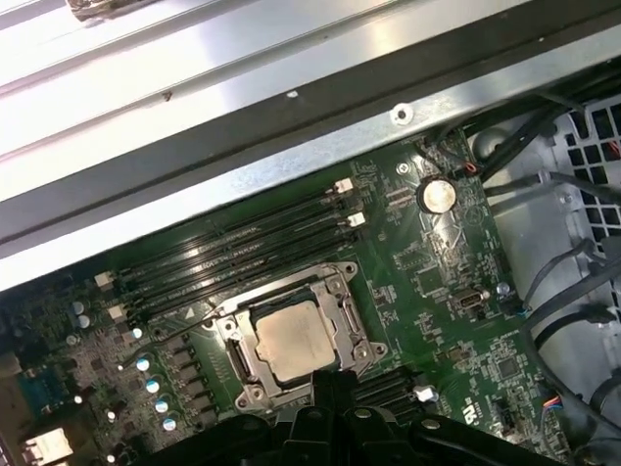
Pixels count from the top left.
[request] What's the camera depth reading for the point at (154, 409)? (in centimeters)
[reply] ~24.6 cm
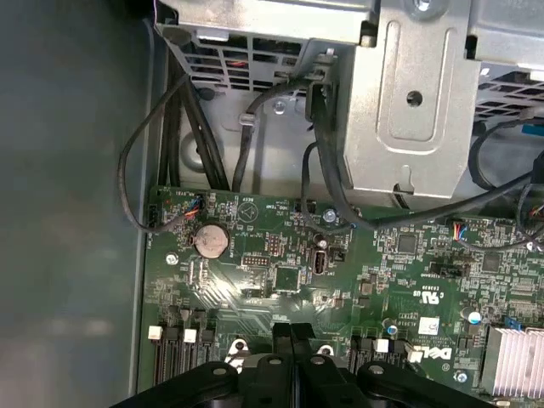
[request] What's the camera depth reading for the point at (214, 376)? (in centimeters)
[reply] ~10.2 cm
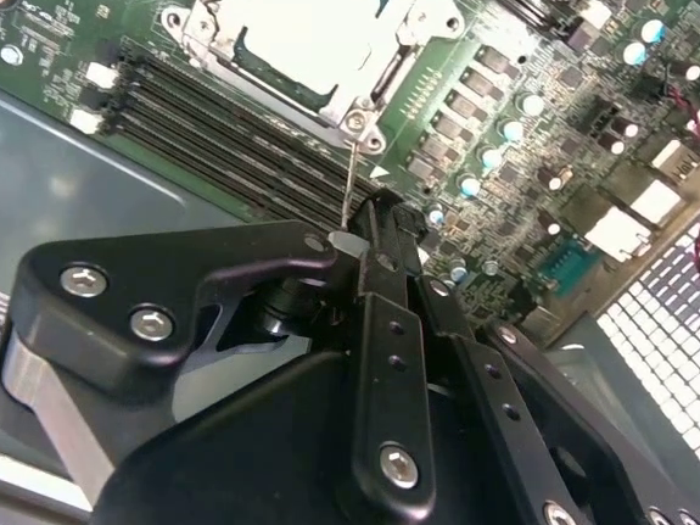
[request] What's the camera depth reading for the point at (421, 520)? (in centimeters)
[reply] ~6.2 cm
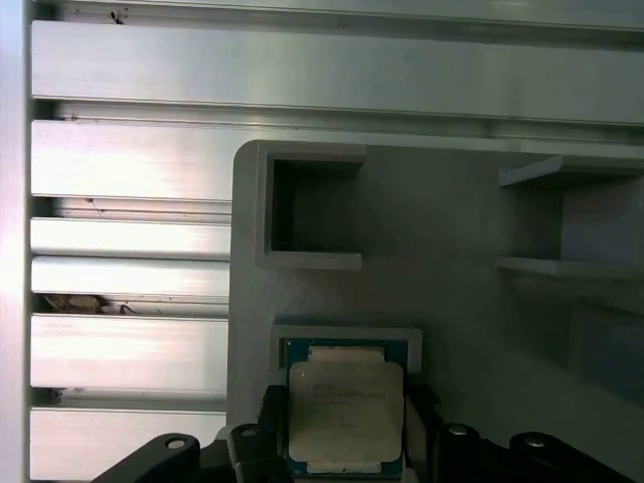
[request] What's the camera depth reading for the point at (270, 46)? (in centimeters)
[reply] ~16.2 cm
